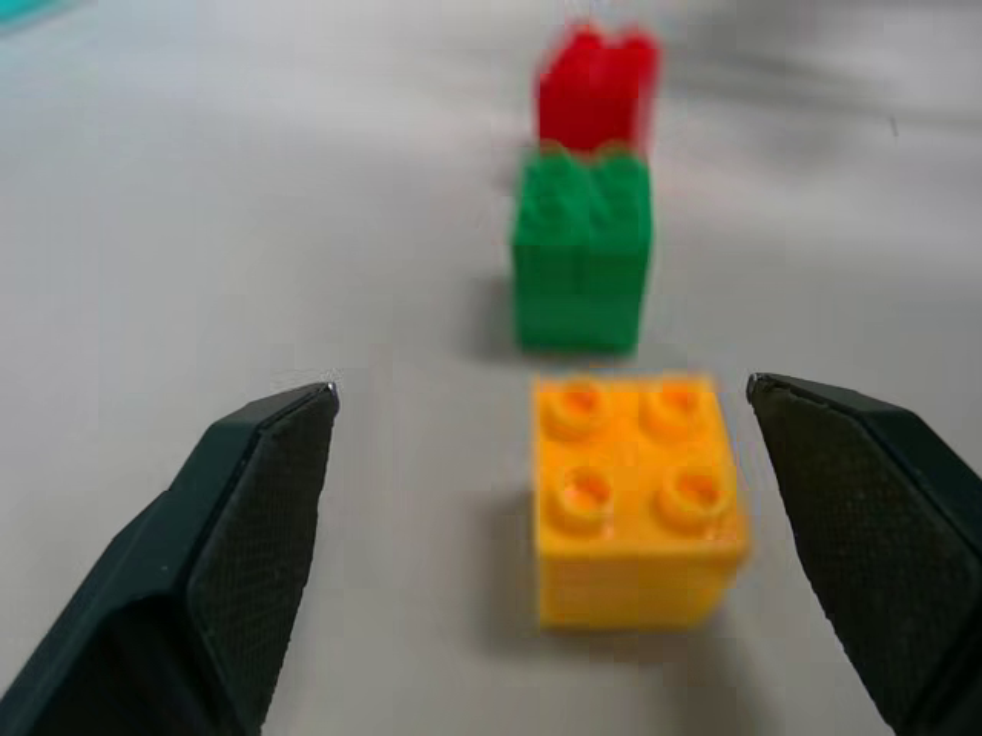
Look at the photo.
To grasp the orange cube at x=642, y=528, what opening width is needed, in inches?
Looks like 1.2in.
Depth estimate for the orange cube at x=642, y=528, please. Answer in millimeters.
Estimated at 87mm.
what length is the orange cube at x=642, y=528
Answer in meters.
0.042m, roughly.
